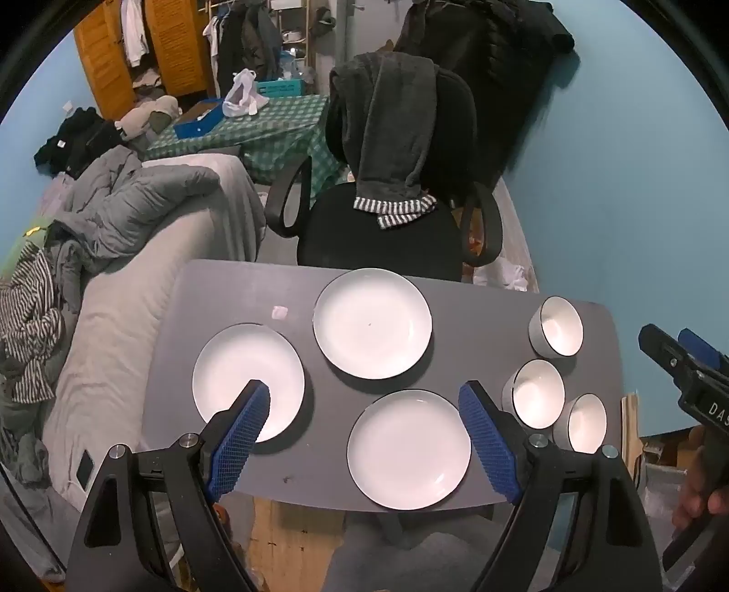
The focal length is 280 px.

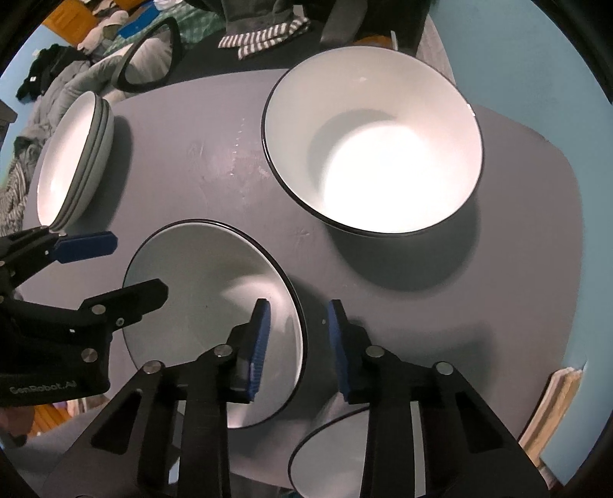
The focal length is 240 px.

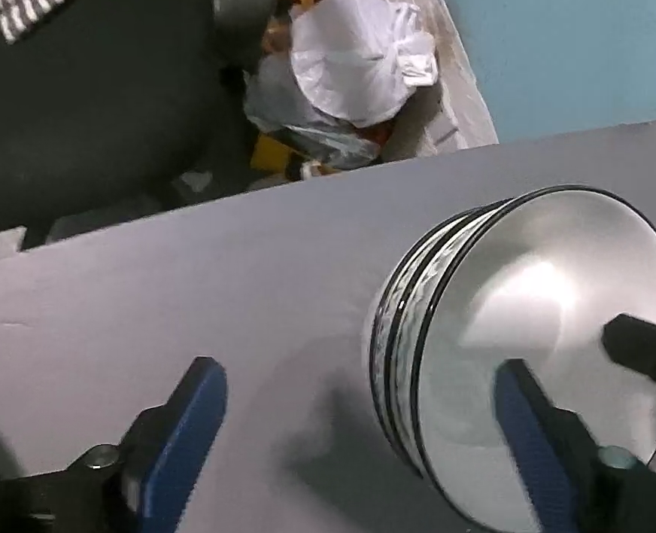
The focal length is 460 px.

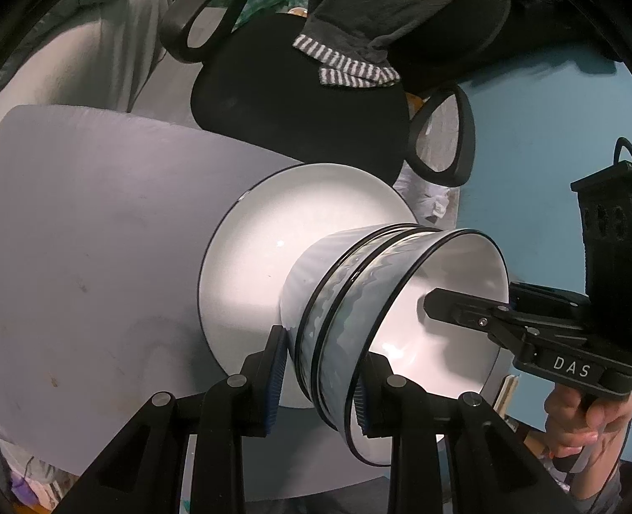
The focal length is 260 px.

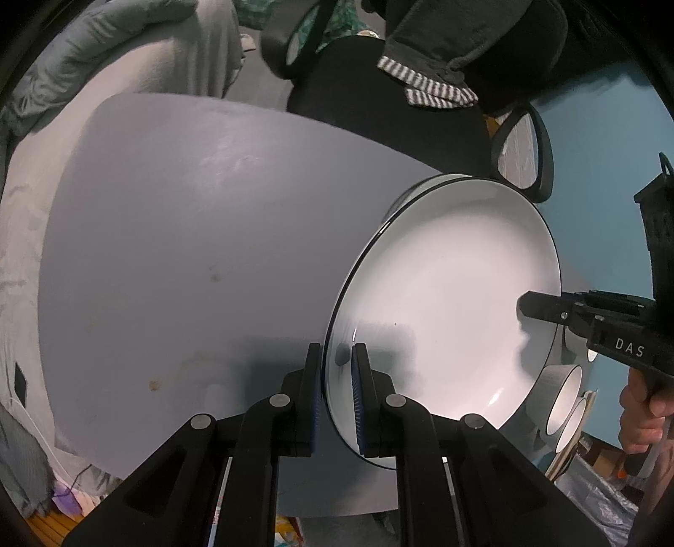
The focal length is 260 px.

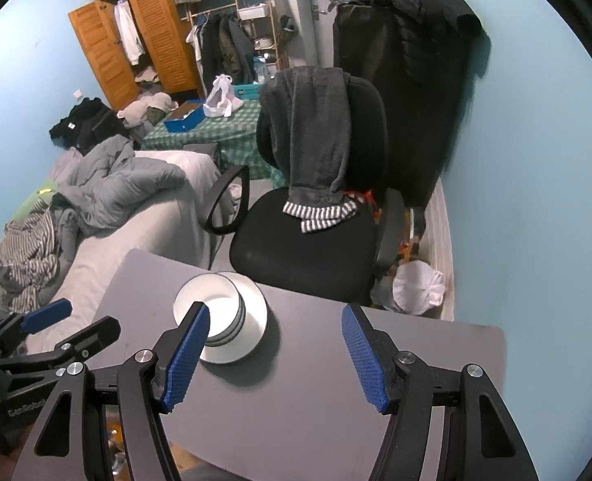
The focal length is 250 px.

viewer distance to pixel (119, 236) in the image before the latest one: 5.4 in
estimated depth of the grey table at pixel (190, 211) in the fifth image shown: 6.0 in
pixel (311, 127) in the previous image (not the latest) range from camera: 6.8 in
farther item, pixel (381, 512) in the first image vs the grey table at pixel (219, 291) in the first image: the grey table at pixel (219, 291) in the first image
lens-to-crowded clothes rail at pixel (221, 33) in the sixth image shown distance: 54.1 in
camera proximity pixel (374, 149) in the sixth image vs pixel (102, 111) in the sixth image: pixel (374, 149) in the sixth image
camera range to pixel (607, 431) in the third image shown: 5.5 in
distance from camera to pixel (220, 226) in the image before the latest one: 6.3 in
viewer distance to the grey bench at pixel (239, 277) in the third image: 7.8 in
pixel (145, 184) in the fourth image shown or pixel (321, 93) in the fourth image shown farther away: pixel (321, 93) in the fourth image shown
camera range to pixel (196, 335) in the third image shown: 7.6 in
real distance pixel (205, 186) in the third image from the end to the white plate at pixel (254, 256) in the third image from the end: 2.8 in
